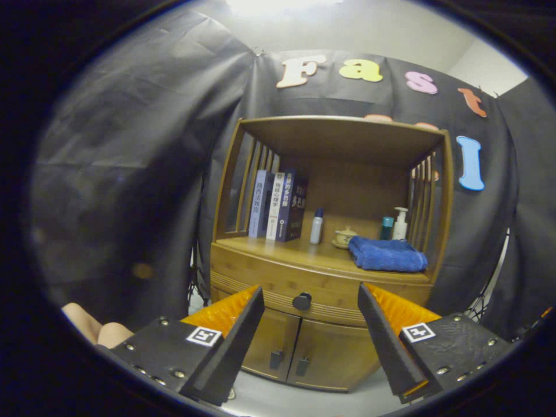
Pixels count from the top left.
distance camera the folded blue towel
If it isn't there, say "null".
~36.0 centimeters
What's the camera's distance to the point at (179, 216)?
~73.5 centimeters
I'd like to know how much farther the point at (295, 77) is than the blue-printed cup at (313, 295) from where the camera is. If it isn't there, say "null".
null
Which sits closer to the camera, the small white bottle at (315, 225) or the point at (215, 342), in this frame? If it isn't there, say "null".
the point at (215, 342)
